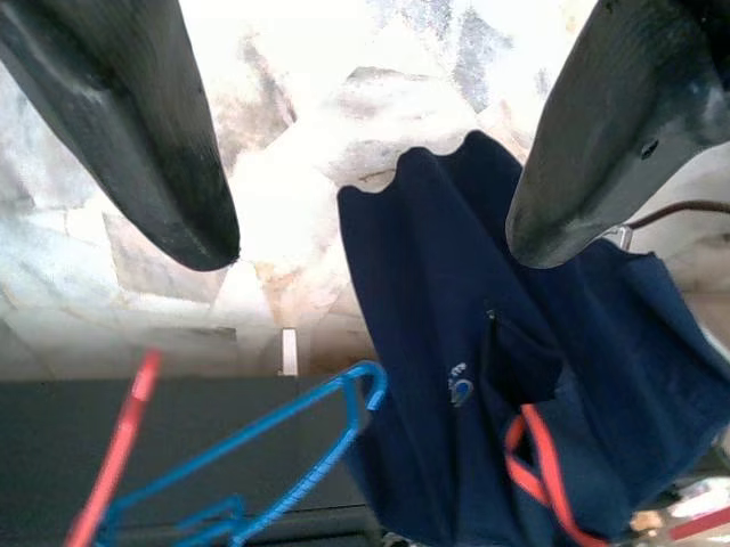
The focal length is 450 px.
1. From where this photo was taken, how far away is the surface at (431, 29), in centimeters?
approximately 76.9 cm
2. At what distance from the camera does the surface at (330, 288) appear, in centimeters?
approximately 126.0 cm
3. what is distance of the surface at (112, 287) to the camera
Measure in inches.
approximately 45.0 in
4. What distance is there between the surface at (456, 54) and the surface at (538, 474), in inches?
approximately 28.3 in
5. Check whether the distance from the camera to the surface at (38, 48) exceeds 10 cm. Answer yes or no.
no
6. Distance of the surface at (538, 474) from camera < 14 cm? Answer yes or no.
no
